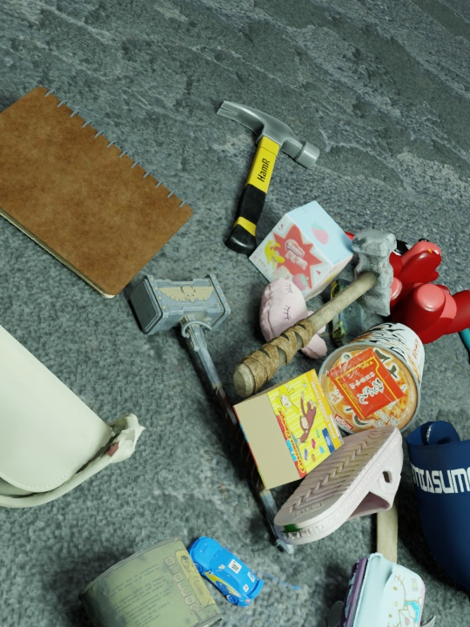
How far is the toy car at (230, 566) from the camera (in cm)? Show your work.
Edges: (193, 541), (255, 598)
Actual span across the line of sight ≈ 7.5 cm
Apparent span = √((255 - 193)² + (598 - 541)²) = 84 px
Focal length ≈ 800 px
Distance = focal length × actual span / apparent span = 800 × 7.5 / 84 = 71.4 cm
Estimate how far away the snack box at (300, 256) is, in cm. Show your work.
Edges: (330, 216), (269, 281)
Actual span across the line of sight ≈ 11.7 cm
Apparent span = √((330 - 269)² + (281 - 216)²) = 89 px
Distance = focal length × actual span / apparent span = 800 × 11.7 / 89 = 105.2 cm
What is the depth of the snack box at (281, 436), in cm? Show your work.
Edges: (266, 389), (302, 478)
Actual span across the line of sight ≈ 10.0 cm
Apparent span = √((302 - 266)² + (478 - 389)²) = 96 px
Distance = focal length × actual span / apparent span = 800 × 10.0 / 96 = 83.3 cm
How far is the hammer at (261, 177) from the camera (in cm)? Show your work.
Edges: (245, 105), (245, 255)
Actual span across the line of sight ≈ 21.5 cm
Apparent span = 255 - 105 = 150 px
Distance = focal length × actual span / apparent span = 800 × 21.5 / 150 = 114.7 cm
